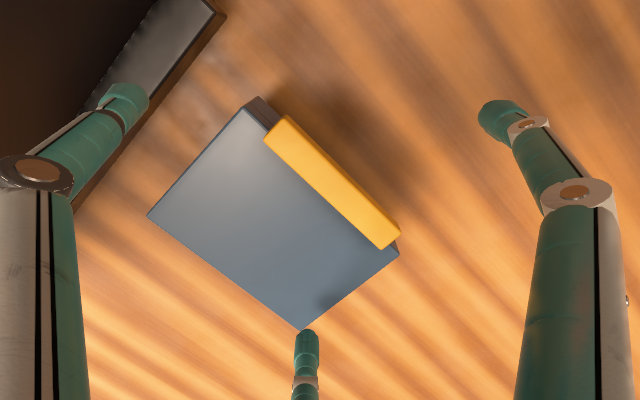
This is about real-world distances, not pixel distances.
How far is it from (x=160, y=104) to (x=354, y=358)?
31.8 cm

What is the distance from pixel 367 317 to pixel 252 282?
159 mm

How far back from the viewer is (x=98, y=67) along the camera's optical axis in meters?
0.210

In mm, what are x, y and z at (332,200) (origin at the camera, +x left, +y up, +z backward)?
(-7, 0, -197)

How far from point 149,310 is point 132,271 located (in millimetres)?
49

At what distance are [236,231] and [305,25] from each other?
0.500 ft

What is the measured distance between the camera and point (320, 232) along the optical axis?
8.71 inches

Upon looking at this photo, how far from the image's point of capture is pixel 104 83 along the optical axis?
0.746 feet

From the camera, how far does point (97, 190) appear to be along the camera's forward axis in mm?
292

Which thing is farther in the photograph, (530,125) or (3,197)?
(530,125)

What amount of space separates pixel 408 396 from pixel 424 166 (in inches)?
11.22

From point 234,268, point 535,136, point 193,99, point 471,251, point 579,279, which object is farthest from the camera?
point 471,251

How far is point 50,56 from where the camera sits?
164mm

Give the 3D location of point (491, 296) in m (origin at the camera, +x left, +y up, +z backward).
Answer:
(-0.171, -0.096, -0.335)

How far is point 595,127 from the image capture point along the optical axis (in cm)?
26.6

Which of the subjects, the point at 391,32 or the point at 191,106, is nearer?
the point at 391,32

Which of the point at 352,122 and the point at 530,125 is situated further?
the point at 352,122

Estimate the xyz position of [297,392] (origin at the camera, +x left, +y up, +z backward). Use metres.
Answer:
(0.011, -0.095, -0.167)

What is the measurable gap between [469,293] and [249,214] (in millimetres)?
242

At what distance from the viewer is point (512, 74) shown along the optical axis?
0.822ft

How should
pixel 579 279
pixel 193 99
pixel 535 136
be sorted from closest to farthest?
1. pixel 579 279
2. pixel 535 136
3. pixel 193 99

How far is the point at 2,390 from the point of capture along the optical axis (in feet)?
0.142

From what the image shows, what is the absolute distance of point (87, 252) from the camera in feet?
1.045
